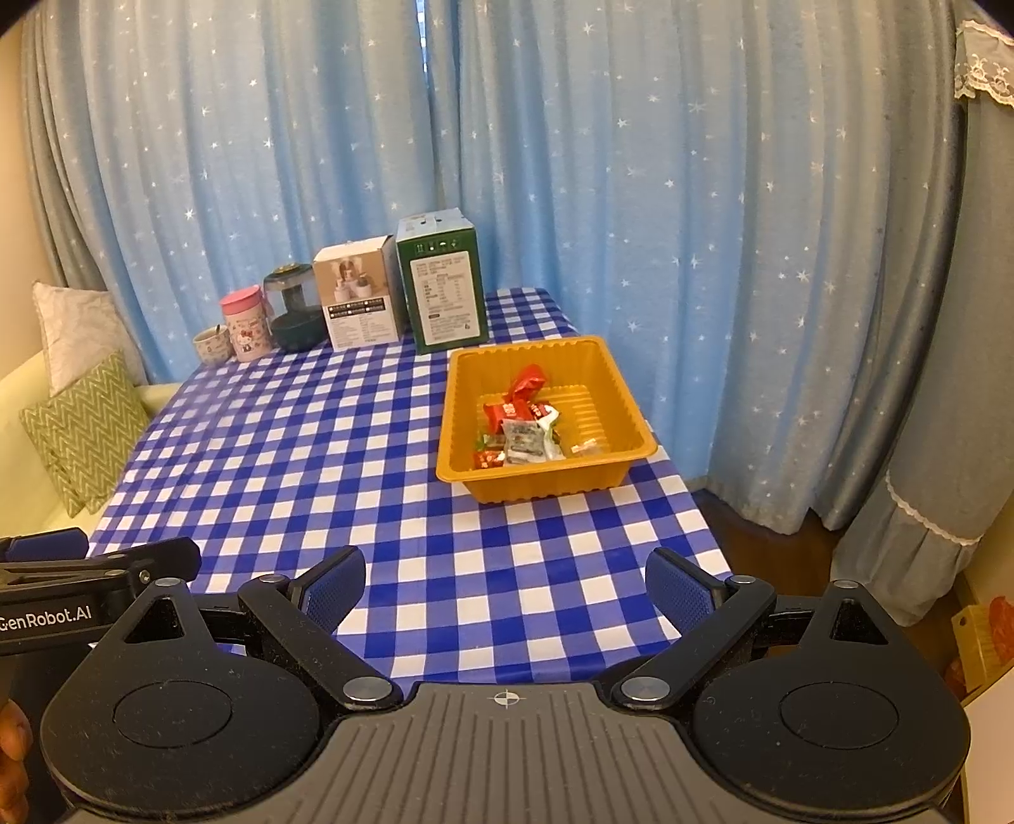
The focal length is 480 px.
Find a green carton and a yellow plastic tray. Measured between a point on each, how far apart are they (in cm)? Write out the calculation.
Green carton: pixel (438, 247), depth ≈ 69.0 cm
Yellow plastic tray: pixel (589, 393), depth ≈ 64.6 cm
Difference across the image ≈ 31.9 cm
Depth difference = 69.0 - 64.6 = 4.4 cm
Straight-line distance = √(difference across the image² + depth difference²) = √(31.9² + 4.4²) = 32.2 cm
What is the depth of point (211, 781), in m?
0.034
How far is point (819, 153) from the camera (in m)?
0.698
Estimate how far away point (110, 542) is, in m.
0.478
